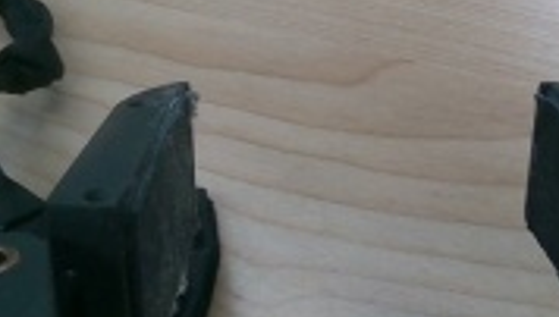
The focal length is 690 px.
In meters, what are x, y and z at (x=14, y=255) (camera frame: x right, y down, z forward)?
(-0.026, 0.010, 0.070)

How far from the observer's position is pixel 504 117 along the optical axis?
164mm

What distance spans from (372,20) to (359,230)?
0.218ft

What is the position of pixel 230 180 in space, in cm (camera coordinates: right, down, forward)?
(-1.1, 0.5, 16.4)

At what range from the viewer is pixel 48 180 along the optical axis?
0.171 metres

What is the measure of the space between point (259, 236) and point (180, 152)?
62 mm

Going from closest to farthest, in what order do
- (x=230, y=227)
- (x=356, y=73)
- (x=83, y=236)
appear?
(x=83, y=236), (x=230, y=227), (x=356, y=73)

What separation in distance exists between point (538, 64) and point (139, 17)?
0.113 meters

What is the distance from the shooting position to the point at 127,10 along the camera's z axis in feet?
0.669

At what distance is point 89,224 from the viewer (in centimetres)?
7.1

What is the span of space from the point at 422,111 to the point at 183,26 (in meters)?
0.074

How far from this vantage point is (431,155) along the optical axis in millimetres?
161

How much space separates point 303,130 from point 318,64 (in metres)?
0.022

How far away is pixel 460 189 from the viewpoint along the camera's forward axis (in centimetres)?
15.5

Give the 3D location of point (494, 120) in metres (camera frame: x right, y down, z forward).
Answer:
(0.053, -0.009, 0.164)

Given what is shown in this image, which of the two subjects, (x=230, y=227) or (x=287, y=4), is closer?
(x=230, y=227)

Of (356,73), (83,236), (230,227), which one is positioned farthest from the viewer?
(356,73)

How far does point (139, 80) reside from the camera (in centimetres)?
18.7

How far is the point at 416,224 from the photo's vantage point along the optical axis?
0.151 meters

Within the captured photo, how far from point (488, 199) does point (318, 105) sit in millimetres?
48

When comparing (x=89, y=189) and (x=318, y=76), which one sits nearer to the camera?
(x=89, y=189)

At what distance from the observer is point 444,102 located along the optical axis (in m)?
0.169

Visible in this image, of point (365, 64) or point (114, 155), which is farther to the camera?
point (365, 64)
